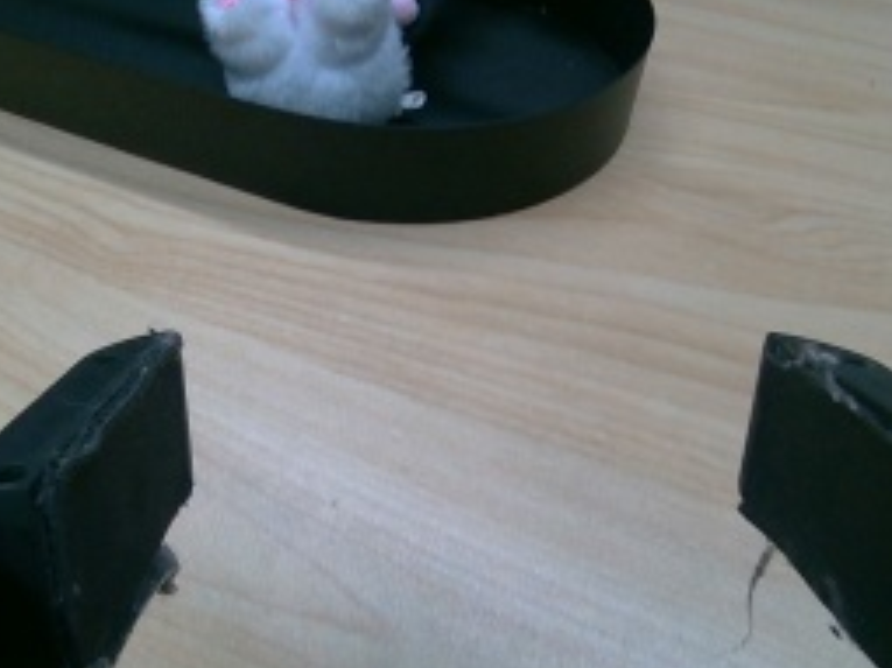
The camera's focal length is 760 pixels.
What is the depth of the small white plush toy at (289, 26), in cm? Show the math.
Physical span ~ 5.1 cm
Edges: (204, 26), (404, 26)
Apparent span = 404 - 204 = 200 px
Distance = focal length * physical span / apparent span = 760 * 5.1 / 200 = 19.4 cm
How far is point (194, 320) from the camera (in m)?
0.181
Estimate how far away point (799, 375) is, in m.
0.085
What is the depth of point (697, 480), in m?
0.154
